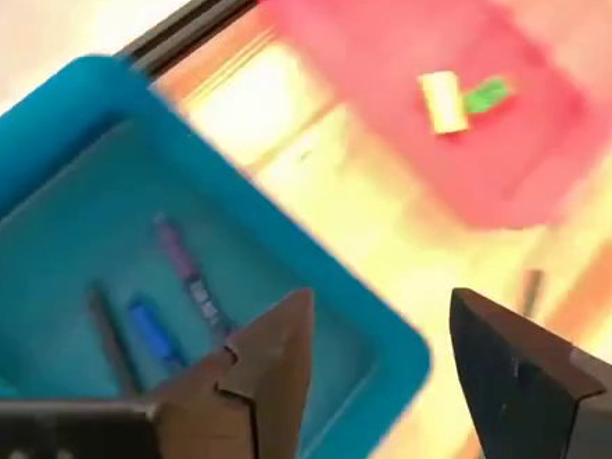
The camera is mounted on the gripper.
distance camera the point at (4,185)
Measure in inches. Round it.
Answer:
approximately 11 in
Along the viewing direction, how far away is the point at (121,190)? Measure in inches. Round it.
Answer:
approximately 12 in
how far apart the point at (571,309) and the point at (443,60)
Measure in inches. Round it.
Answer:
approximately 9 in
Is the gap between the camera and the point at (443,60) smaller than 7 in?
Answer:
nope
The point at (494,264) — depth? Measure in inches. Round it.
Answer:
approximately 13 in
Based on this photo, what's the distance between the point at (31,133) and the point at (407,273)? Measure in inches. Round it.
Answer:
approximately 10 in
Guess how far the point at (407,273) is from the lens. Measure in inches. Round it.
Answer:
approximately 12 in
Which of the point at (571,309) or the point at (31,133) is the shorter distance from the camera?
Answer:
the point at (31,133)
